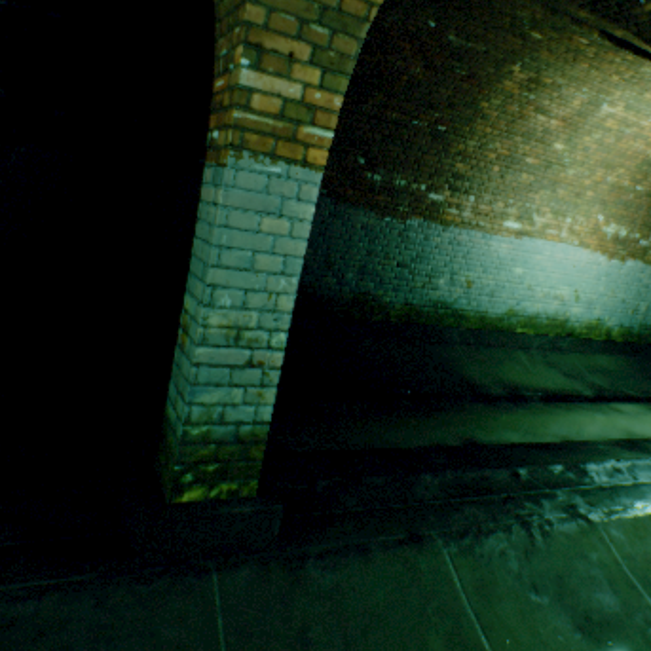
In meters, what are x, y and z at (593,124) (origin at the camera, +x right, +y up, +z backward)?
(4.30, 3.23, -8.92)

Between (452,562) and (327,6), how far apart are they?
296cm

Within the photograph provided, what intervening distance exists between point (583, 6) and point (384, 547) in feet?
17.3

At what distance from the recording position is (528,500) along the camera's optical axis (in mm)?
4250

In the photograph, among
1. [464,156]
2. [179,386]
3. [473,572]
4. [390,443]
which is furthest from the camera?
[464,156]

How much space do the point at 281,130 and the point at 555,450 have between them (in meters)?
4.96

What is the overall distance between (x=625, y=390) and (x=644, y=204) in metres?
3.58

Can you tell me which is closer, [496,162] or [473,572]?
[473,572]

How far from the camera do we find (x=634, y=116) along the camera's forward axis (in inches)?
347

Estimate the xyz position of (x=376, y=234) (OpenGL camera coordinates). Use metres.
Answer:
(0.77, 1.36, -8.76)

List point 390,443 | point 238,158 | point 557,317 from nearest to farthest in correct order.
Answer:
point 238,158 < point 390,443 < point 557,317

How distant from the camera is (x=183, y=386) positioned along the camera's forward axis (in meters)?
3.10

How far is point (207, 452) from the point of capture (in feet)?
10.2

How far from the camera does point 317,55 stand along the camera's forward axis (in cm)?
275

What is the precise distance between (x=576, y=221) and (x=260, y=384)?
8.80m

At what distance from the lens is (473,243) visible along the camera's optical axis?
949 centimetres

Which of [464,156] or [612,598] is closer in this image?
[612,598]

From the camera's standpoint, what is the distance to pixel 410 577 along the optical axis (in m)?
3.35

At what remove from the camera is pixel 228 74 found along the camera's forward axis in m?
2.83

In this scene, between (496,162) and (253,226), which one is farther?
(496,162)

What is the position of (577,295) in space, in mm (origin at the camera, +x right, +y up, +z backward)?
(4632, 570, -10693)

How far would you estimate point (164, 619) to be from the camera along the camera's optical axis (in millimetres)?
2843

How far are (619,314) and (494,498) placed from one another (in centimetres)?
850
